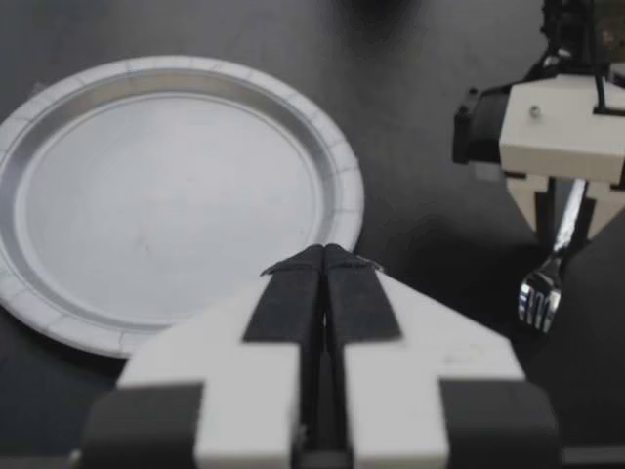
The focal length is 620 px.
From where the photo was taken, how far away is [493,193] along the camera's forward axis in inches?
18.30

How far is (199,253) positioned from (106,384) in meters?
0.099

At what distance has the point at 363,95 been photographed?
20.00 inches

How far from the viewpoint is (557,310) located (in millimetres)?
414

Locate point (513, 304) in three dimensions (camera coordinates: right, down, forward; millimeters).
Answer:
(120, 48, 411)

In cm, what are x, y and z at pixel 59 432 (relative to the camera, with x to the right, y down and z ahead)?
(-14.5, 10.7, 33.0)

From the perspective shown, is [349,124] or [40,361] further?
[349,124]

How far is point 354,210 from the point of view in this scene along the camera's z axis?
0.419m

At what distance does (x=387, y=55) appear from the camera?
54.1 cm

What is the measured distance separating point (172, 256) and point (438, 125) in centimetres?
23.5

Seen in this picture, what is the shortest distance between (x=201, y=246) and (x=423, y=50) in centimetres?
27.8

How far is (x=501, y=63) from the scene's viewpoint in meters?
0.553

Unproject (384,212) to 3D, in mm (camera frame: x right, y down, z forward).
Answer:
(37, -13, 442)

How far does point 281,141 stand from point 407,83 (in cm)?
12.9

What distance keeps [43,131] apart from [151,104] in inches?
3.13

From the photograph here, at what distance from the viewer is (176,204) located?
423 millimetres

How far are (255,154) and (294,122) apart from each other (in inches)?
1.57

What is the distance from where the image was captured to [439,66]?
540 mm

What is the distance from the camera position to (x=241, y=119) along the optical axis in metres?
0.475

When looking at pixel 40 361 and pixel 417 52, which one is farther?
pixel 417 52
